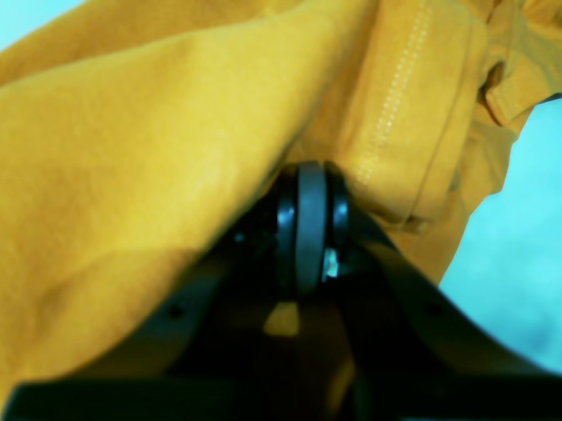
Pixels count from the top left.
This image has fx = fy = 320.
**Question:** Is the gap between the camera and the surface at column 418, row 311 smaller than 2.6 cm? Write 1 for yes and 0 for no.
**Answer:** 0

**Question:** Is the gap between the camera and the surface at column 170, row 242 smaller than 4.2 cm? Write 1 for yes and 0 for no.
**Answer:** 0

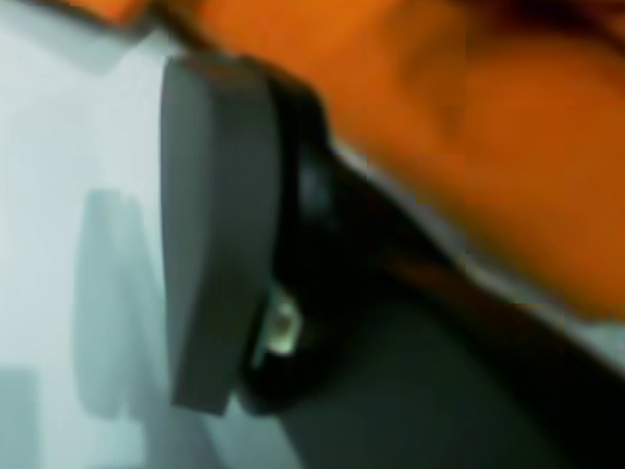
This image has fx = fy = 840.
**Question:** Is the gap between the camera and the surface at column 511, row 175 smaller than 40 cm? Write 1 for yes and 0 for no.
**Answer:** 1

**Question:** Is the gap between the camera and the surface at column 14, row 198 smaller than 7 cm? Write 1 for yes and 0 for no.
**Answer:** 0

